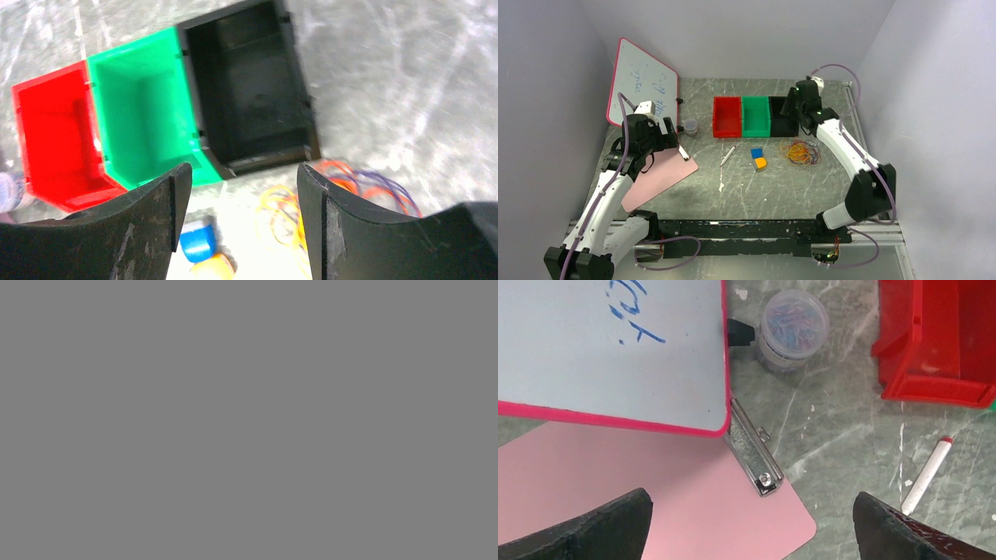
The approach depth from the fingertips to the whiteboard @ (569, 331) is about 8.0 centimetres.
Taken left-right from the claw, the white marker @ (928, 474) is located 17.6 centimetres right.
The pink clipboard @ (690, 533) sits 18.8 centimetres from the gripper's fingertips.
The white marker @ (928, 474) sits 36.3 centimetres from the camera.
